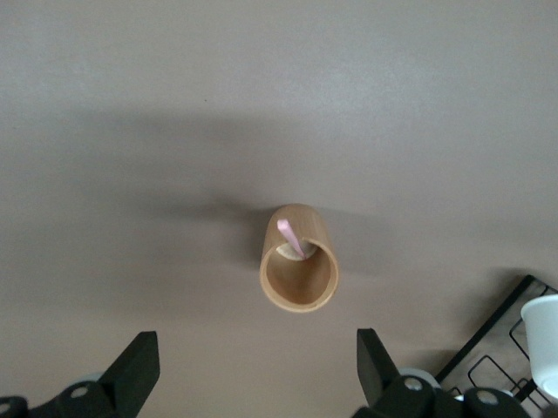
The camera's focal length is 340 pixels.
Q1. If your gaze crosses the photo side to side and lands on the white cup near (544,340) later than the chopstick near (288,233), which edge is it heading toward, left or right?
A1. right

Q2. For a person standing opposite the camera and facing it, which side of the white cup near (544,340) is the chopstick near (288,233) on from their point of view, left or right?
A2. right

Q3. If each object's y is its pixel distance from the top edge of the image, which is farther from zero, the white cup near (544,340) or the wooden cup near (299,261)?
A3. the white cup

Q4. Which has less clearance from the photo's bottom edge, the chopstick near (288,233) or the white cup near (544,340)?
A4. the white cup

